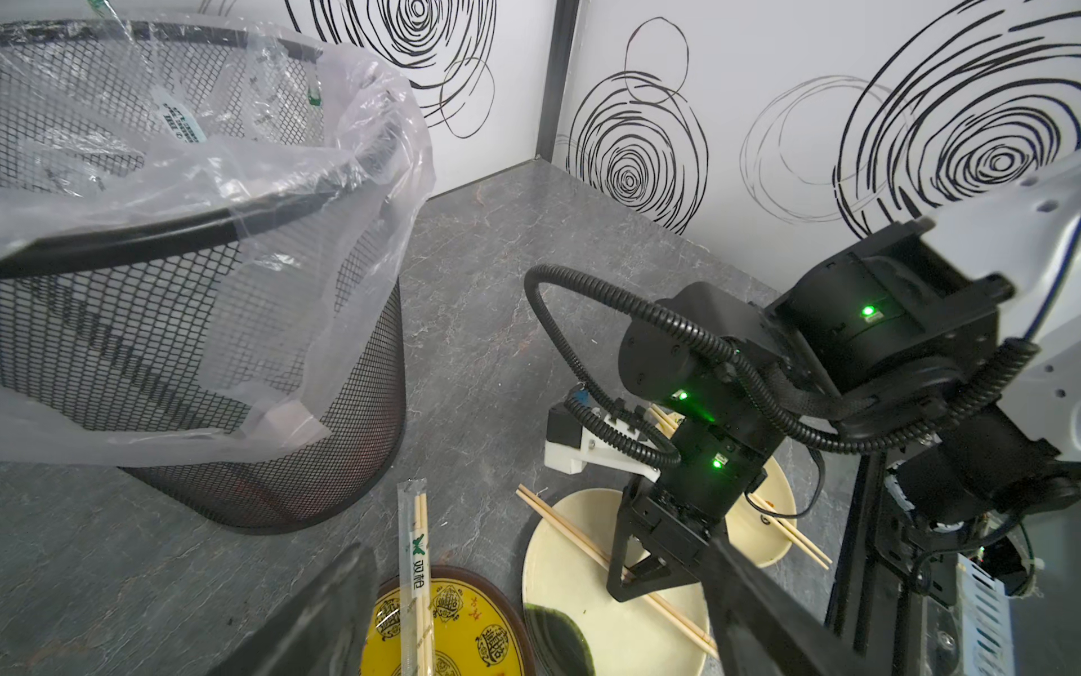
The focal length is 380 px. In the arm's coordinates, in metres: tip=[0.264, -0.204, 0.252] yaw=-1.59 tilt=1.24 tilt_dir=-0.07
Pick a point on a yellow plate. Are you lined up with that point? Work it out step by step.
Yellow plate: pixel (468, 635)
Where the gripper would land if it went straight down: (483, 667)
Gap right in the picture ≈ -0.013 m
Gap up in the picture ≈ 0.017 m
Picture right, in the arm's axes = (cos(yaw), sin(yaw)) = (cos(-1.59), sin(-1.59)) = (-0.019, -1.000)
Picture up, in the arm's axes = (-sin(yaw), cos(yaw)) = (1.000, -0.019)
Move = gap right × picture right + gap up × picture up = -0.013 × (-0.019, -1.000) + 0.017 × (1.000, -0.019) = (0.017, 0.013) m
Goal = tip + move = (0.264, -0.204) + (0.017, 0.013) = (0.281, -0.191) m
Distance to move = √(0.017² + 0.013²) = 0.021 m
Lined up (within 0.02 m)? 0.021 ≥ 0.02, so no
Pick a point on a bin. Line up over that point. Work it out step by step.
Bin: pixel (117, 362)
Where the gripper would land if it went straight down: (483, 667)
Gap right in the picture ≈ -0.151 m
Gap up in the picture ≈ 0.060 m
Picture right, in the arm's axes = (cos(yaw), sin(yaw)) = (cos(-1.59), sin(-1.59)) = (-0.019, -1.000)
Picture up, in the arm's axes = (-sin(yaw), cos(yaw)) = (1.000, -0.019)
Move = gap right × picture right + gap up × picture up = -0.151 × (-0.019, -1.000) + 0.060 × (1.000, -0.019) = (0.063, 0.150) m
Goal = tip + move = (0.264, -0.204) + (0.063, 0.150) = (0.327, -0.054) m
Distance to move = √(0.063² + 0.150²) = 0.163 m
Lined up to begin with (within 0.02 m)? 0.163 ≥ 0.02, so no
